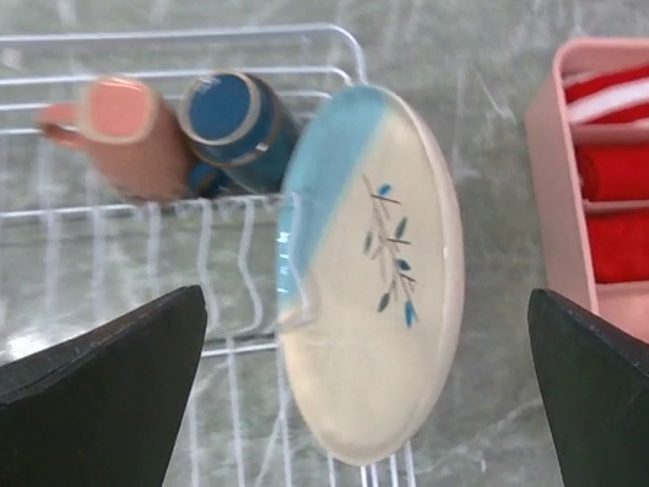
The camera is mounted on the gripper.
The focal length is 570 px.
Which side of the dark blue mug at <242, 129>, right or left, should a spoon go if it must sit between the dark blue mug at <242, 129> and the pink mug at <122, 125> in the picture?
left
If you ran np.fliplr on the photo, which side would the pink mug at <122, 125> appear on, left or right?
right
